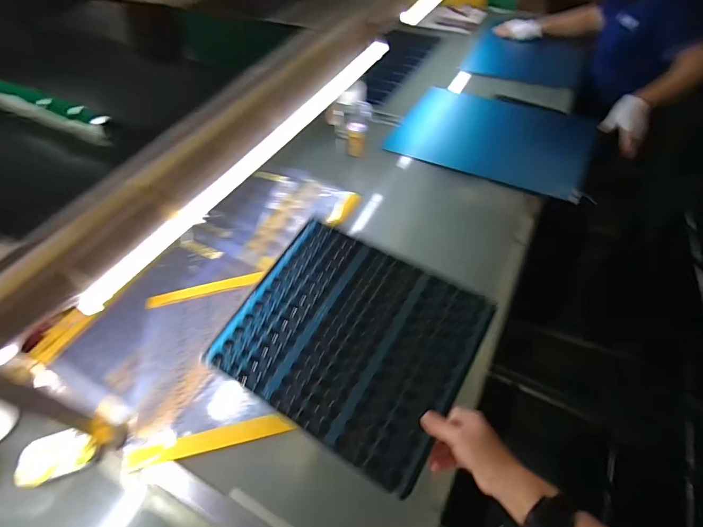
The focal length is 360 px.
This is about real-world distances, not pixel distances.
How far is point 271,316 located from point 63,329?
1.502 feet

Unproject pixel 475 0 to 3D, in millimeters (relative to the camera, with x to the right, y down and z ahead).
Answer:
(555, -1172, 1628)

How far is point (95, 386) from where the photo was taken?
0.687m

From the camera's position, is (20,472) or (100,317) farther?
(100,317)

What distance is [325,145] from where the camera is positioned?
113.1cm

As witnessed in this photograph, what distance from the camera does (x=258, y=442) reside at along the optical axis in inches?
24.23

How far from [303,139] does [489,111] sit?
648 millimetres

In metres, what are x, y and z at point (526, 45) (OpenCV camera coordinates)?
(0.701, -0.872, 1.459)

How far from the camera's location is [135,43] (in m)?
1.500

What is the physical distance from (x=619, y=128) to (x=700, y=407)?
71.6 centimetres

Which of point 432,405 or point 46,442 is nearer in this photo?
point 432,405

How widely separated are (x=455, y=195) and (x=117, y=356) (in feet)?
3.061

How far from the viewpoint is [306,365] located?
550 mm

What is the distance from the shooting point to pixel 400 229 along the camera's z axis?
3.651 ft

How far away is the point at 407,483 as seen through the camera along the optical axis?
47.4 centimetres

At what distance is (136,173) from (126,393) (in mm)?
396

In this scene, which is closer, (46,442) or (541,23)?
(46,442)

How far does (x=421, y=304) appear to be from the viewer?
58.7cm

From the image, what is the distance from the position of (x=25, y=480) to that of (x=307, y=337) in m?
0.469

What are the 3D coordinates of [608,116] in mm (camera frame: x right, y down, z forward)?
(721, -412, 1022)

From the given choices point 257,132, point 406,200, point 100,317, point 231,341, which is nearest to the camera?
point 231,341

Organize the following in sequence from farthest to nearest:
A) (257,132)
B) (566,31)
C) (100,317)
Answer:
(566,31), (100,317), (257,132)

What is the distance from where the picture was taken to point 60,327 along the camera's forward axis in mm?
719
